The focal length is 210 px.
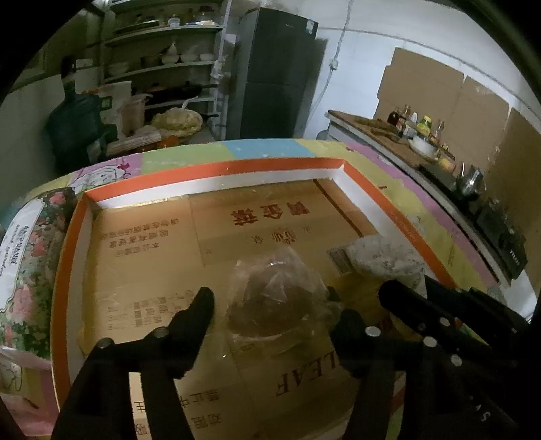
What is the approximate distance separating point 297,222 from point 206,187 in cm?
9.4

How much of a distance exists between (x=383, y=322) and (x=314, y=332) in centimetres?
6.2

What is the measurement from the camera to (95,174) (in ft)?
0.67

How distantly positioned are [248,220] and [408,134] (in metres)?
1.30

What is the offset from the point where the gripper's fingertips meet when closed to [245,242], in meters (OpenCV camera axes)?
(-0.018, -0.030, 0.035)

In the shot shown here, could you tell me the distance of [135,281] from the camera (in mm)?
124

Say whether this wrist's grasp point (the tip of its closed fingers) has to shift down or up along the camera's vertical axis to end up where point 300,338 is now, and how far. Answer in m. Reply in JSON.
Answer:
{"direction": "down", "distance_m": 0.029}

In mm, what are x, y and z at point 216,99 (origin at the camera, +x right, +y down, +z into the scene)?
(-471, -1221, 1521)

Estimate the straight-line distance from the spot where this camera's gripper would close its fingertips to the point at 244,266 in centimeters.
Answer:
2.7

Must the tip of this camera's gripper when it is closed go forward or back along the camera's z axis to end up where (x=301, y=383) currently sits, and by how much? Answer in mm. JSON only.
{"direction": "back", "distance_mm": 31}

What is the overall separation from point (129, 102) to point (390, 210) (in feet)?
4.24

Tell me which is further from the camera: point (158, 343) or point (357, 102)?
point (357, 102)

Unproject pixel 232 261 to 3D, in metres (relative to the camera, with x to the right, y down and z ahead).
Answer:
(-0.027, 0.019, 0.151)

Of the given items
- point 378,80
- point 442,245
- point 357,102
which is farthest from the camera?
point 357,102

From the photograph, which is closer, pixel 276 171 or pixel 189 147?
pixel 276 171

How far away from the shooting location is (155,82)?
1.24 meters

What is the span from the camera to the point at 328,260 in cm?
16.6

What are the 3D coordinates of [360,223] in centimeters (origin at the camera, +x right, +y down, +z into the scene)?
(9.8, -1.4, 20.6)

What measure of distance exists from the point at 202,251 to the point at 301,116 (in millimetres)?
2105

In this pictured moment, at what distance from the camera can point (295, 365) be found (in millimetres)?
107

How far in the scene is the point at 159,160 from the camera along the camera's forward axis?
24.2 cm

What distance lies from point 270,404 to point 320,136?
150.2 cm

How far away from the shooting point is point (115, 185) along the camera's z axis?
14.6cm

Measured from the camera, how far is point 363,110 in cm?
126.9

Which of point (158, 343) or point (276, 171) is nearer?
point (158, 343)

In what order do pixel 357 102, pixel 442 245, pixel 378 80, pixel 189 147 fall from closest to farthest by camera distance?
pixel 442 245 → pixel 189 147 → pixel 378 80 → pixel 357 102

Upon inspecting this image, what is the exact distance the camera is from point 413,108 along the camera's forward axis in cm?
88.8
